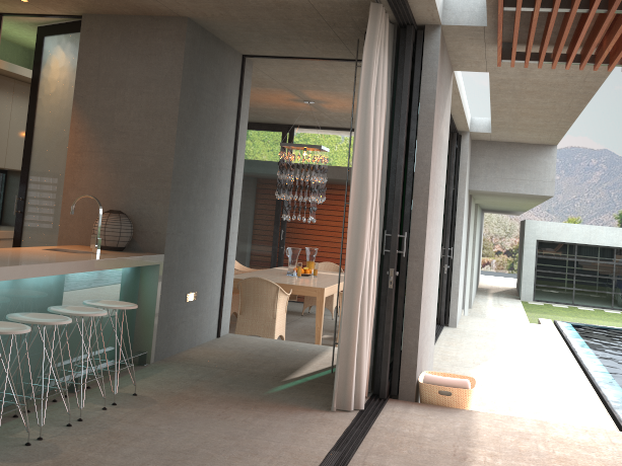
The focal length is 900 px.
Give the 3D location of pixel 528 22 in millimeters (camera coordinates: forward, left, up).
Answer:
(6830, -1662, 1609)

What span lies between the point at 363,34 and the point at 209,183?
6.87 ft

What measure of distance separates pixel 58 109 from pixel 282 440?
4166mm

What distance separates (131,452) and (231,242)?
15.5ft

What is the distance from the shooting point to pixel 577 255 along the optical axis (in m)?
31.6

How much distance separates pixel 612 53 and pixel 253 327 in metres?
5.15

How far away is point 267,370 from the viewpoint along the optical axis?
25.6 ft

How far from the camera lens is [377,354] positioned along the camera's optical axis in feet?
23.6

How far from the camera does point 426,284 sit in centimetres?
760

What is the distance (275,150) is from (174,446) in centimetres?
1185

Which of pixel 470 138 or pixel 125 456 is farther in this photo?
pixel 470 138

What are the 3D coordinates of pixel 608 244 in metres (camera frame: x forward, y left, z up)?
(31.28, -10.02, -0.33)

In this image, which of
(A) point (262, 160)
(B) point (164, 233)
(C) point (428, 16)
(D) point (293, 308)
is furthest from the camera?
(A) point (262, 160)

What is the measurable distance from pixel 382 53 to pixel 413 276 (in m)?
1.77

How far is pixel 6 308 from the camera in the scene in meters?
5.47

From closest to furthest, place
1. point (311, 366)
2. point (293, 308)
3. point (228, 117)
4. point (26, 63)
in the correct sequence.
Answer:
point (311, 366) < point (228, 117) < point (26, 63) < point (293, 308)

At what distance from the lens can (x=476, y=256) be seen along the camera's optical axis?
94.7ft

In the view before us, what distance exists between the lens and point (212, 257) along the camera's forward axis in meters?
8.94

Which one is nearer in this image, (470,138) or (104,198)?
(104,198)

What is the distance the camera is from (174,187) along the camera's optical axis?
7.65m

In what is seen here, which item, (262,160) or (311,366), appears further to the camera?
(262,160)

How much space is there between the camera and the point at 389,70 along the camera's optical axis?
7128 millimetres

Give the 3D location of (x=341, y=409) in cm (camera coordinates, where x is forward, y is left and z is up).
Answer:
(650, -21, -122)
